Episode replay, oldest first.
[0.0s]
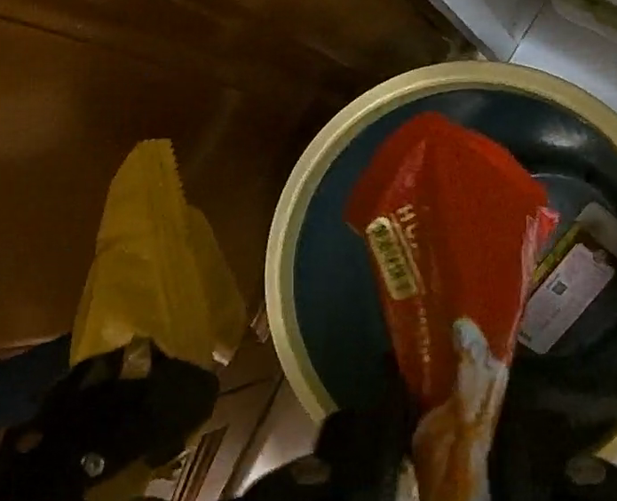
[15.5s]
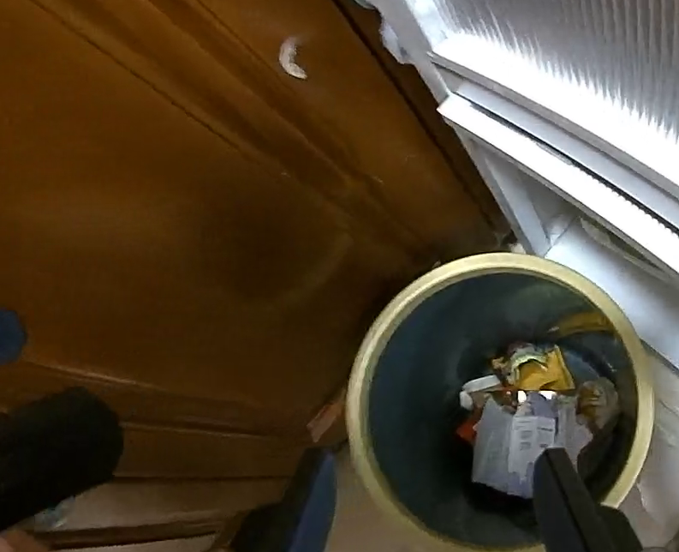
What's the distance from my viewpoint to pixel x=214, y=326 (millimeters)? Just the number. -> 369
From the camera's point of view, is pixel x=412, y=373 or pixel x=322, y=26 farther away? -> pixel x=412, y=373
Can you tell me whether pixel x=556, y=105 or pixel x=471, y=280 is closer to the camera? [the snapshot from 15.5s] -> pixel x=556, y=105
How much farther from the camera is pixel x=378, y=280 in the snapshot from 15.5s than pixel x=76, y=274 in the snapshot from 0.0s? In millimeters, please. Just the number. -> 179
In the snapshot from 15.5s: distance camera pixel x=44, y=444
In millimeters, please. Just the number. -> 73
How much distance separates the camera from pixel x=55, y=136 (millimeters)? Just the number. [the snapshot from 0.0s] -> 231
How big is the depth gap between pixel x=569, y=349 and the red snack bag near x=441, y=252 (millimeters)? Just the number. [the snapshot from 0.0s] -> 324
